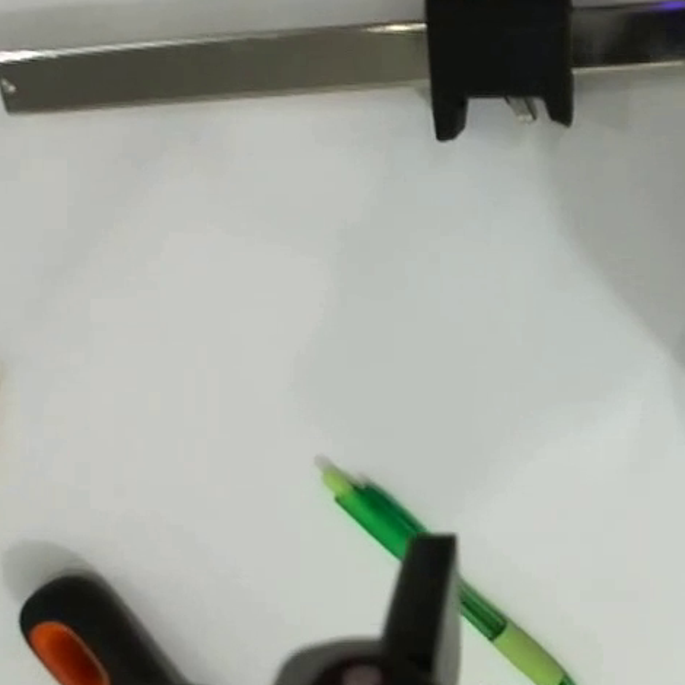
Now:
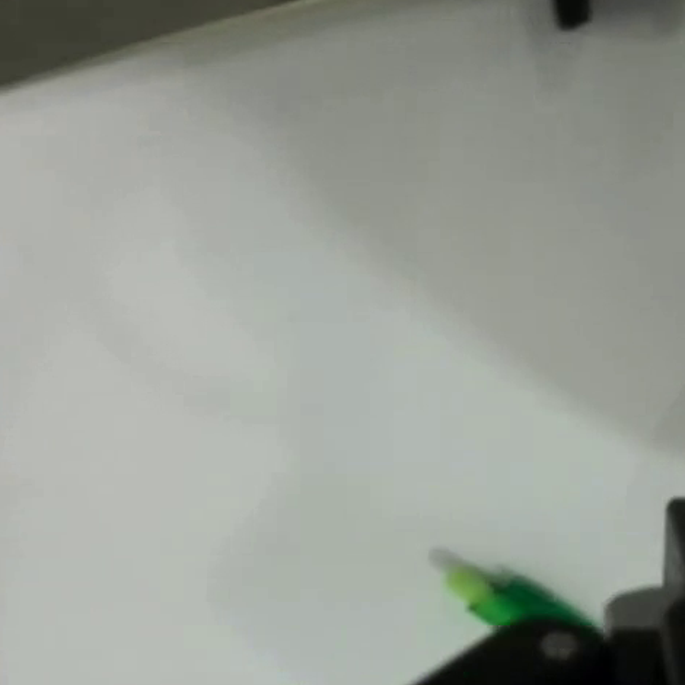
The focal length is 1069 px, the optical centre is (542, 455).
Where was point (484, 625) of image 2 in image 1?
[348, 516]
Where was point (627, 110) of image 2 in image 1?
[477, 191]
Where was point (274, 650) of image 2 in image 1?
[196, 509]
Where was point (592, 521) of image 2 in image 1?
[426, 452]
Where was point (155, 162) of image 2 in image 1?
[168, 169]
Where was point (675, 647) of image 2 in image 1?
on the gripper
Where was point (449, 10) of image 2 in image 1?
[372, 111]
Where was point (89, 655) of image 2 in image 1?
[63, 493]
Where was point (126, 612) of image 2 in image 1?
[95, 466]
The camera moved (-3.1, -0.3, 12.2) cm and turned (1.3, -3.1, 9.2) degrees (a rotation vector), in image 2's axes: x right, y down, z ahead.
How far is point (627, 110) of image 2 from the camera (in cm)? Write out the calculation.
Match in image 1: (477, 191)
Lens distortion: small
Corrected for the turn = (477, 191) rotated by (-1.3, 3.1, -9.2) degrees = (496, 226)
Shift in x = 496 - 627 = -131 px
Pixels from centre = 496 - 542 = -46 px
Depth = (focal length * move right - pixels from centre * move ahead) / shift = (1069 * (-3.1) - (-46) * 12.2) / (-131) = (-3313.9 - (-561.2)) / (-131) = -2752.7 / (-131) = 21.0 cm
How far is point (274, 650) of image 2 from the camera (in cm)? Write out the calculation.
Match in image 1: (196, 509)
Lens distortion: small
Corrected for the turn = (196, 509) rotated by (-1.3, 3.1, -9.2) degrees = (273, 582)
Shift in y = 582 - 650 = -68 px
Pixels from centre = 582 - 455 = 127 px
Depth = (focal length * move down - pixels from centre * move ahead) / shift = (1069 * (-0.3) - 127 * 12.2) / (-68) = (-320.7 - 1549.4) / (-68) = -1870.1 / (-68) = 27.5 cm
